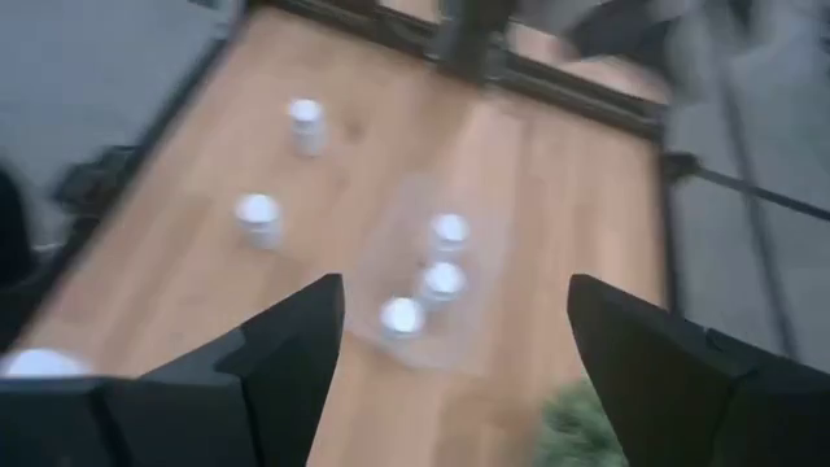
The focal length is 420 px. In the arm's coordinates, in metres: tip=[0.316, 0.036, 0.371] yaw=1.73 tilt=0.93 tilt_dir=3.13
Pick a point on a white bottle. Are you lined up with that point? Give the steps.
White bottle: at (257, 208)
Spot straight below the gripper: (344, 441)
Gap right in the picture ≈ -0.118 m
Gap up in the picture ≈ 0.216 m
Picture right, in the arm's axes = (cos(yaw), sin(yaw)) = (cos(1.73), sin(1.73)) = (-0.159, 0.987)
Picture up, in the arm's axes = (-sin(yaw), cos(yaw)) = (-0.987, -0.159)
Move = gap right × picture right + gap up × picture up = -0.118 × (-0.159, 0.987) + 0.216 × (-0.987, -0.159) = (-0.194, -0.151) m
Goal = tip + move = (0.316, 0.036) + (-0.194, -0.151) = (0.122, -0.115) m
Distance to move = √((-0.194)² + (-0.151)²) = 0.246 m
Lined up (within 0.02 m)? 0.246 ≥ 0.02, so no
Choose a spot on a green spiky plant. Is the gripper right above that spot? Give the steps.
Green spiky plant: at (577, 443)
Spot straight below the gripper: (344, 441)
Gap right in the picture ≈ 0.201 m
Gap up in the picture ≈ -0.006 m
Picture right, in the arm's axes = (cos(yaw), sin(yaw)) = (cos(1.73), sin(1.73)) = (-0.159, 0.987)
Picture up, in the arm's axes = (-sin(yaw), cos(yaw)) = (-0.987, -0.159)
Move = gap right × picture right + gap up × picture up = 0.201 × (-0.159, 0.987) + (-0.006) × (-0.987, -0.159) = (-0.026, 0.199) m
Goal = tip + move = (0.316, 0.036) + (-0.026, 0.199) = (0.290, 0.235) m
Distance to move = √((-0.026)² + 0.199²) = 0.201 m
Lined up (within 0.02 m)? 0.201 ≥ 0.02, so no
